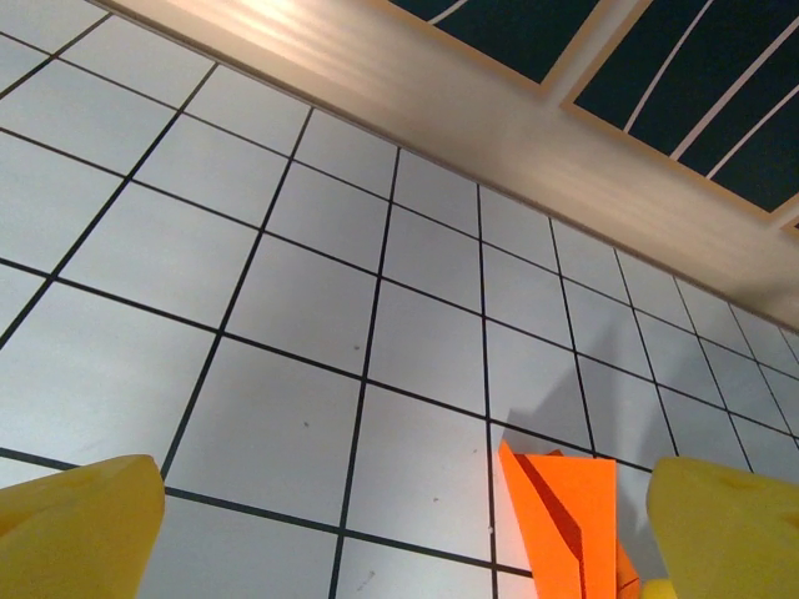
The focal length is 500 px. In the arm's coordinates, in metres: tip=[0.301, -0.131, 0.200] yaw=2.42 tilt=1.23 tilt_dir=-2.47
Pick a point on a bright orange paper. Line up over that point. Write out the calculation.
Bright orange paper: at (562, 496)
Where the gripper would land: below the image
Offset right in the image ≈ 0.188 m
Offset up in the image ≈ 0.077 m
Image right, in the arm's axes = (cos(yaw), sin(yaw)) = (cos(2.42), sin(2.42)) = (-0.751, 0.661)
Image up, in the arm's axes = (-sin(yaw), cos(yaw)) = (-0.661, -0.751)
Move = offset right · image right + offset up · image up = 0.188 · (-0.751, 0.661) + 0.077 · (-0.661, -0.751) = (-0.192, 0.066) m
New position = tip + move = (0.301, -0.131) + (-0.192, 0.066) = (0.109, -0.065) m
Distance to move = √((-0.192)² + 0.066²) = 0.203 m
Lined up to begin with (within 0.02 m)? 0.203 ≥ 0.02, so no
